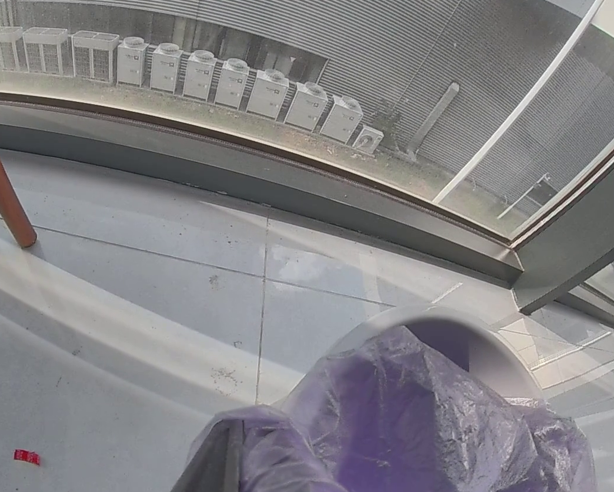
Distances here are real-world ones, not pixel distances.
**Question:** How long would a straight line from the point at (494,238) to the point at (92,438) be? Roughly is fine.
**Answer:** It's about 83 cm.

**Question:** how far the point at (481,135) from the point at (196,248)
Roughly is fine.
**Answer:** My estimate is 51 cm.

**Question:** What distance separates the point at (481,135) from the camera? Roughly is fine.
**Answer:** Close to 51 cm.

**Question:** Tell me if the point at (494,238) is nearer to the camera than 50 cm.
**Answer:** No

